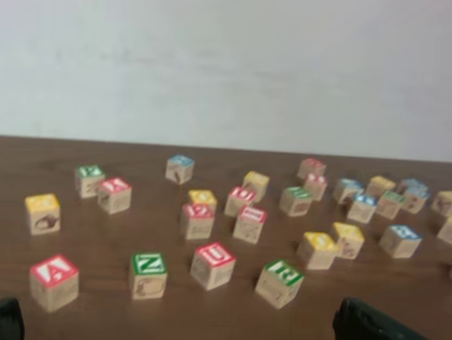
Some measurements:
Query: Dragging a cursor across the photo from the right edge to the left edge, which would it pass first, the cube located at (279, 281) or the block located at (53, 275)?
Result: the cube
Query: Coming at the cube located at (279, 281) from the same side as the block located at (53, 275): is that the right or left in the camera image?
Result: left
